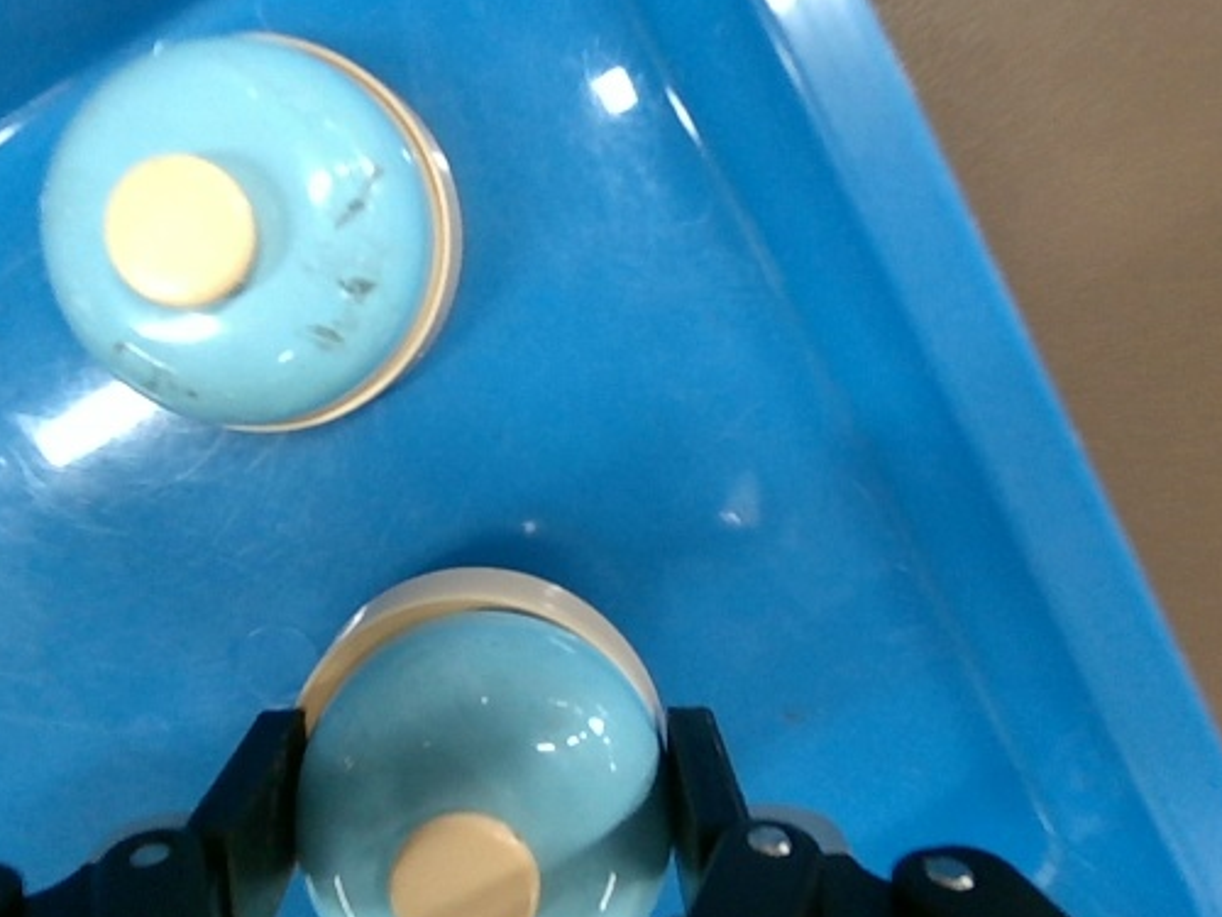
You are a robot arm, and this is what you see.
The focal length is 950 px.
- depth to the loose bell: 4.9 in.
